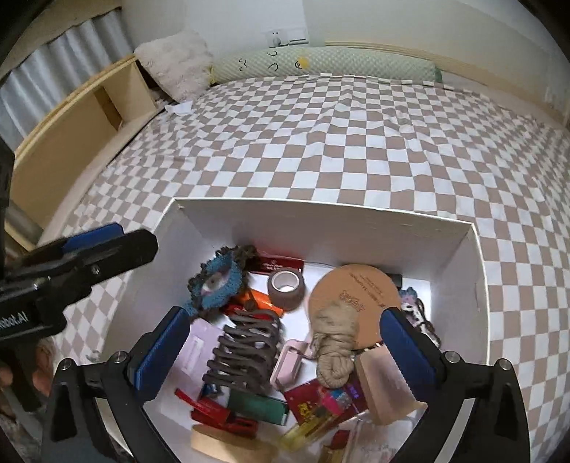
Q1. Between the round cork coaster located at (356, 288) and the checkered bedspread located at (356, 150), what's closest to the camera?
A1. the round cork coaster

Q2. The white box located at (319, 219): more than 0.4 meters from the lens or not?
A2. no

Q3. What's the distance from my viewpoint to the spot at (117, 158)?
A3. 0.57 meters

Q4. does the spot at (438, 200) exceed 0.2 meters in distance from the camera
A4. yes

Q5. The spot at (117, 158) is how far from the camera?
A5. 0.57 meters

Q6. Looking at this photo, what's the depth of the spot at (277, 63)?
A6. 0.67 meters

Q7. how far the checkered bedspread located at (356, 150) from the round cork coaster located at (356, 288)
A7. 0.27 meters

